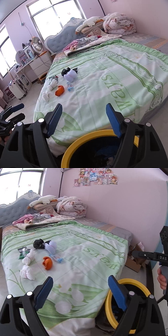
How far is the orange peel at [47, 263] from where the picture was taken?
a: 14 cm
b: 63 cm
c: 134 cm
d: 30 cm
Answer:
d: 30 cm
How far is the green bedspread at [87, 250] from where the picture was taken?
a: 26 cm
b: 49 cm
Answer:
b: 49 cm
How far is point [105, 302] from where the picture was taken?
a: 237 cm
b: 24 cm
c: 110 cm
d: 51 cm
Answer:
b: 24 cm
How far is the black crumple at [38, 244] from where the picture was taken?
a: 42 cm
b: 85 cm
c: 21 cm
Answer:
a: 42 cm
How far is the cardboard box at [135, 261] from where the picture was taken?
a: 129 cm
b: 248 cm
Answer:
a: 129 cm
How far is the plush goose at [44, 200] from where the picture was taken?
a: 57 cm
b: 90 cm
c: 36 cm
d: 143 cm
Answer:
d: 143 cm
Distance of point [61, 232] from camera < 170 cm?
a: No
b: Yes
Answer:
b: Yes
